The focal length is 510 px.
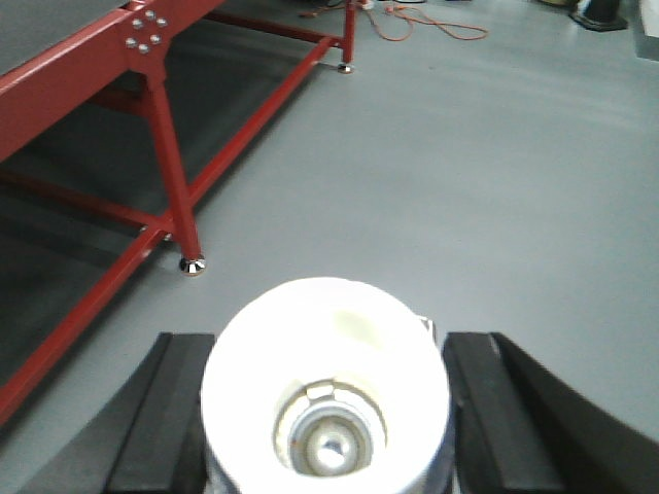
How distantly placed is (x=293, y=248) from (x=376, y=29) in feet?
5.16

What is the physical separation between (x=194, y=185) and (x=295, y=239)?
348mm

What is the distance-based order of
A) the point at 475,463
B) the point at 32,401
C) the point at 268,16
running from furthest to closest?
1. the point at 268,16
2. the point at 32,401
3. the point at 475,463

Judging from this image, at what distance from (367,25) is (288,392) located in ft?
9.15

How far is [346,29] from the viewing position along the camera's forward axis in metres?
2.21

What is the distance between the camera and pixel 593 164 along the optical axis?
1.90m

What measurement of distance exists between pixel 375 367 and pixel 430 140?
76.16 inches

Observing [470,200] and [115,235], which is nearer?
[115,235]

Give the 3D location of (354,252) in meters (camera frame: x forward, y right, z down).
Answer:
(1.567, 0.078, 0.069)

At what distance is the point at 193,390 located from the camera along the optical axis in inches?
4.18

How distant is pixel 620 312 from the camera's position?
1.44 metres

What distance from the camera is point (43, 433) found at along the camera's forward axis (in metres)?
1.16

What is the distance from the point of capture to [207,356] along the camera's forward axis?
0.12m

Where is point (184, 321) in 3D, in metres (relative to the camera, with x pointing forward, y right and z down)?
(1.375, -0.389, 0.246)

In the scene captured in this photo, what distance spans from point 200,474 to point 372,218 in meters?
1.58

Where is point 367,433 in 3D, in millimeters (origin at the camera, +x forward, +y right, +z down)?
(112, 8, 45)

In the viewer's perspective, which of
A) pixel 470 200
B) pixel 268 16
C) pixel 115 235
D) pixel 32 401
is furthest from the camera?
pixel 268 16

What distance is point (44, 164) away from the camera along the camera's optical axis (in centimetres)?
182.3

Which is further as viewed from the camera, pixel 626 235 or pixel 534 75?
pixel 534 75

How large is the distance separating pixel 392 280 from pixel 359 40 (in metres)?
1.51

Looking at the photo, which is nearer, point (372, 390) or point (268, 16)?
point (372, 390)

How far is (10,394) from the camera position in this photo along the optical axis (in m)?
1.09

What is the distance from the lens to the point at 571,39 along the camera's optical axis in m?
2.61
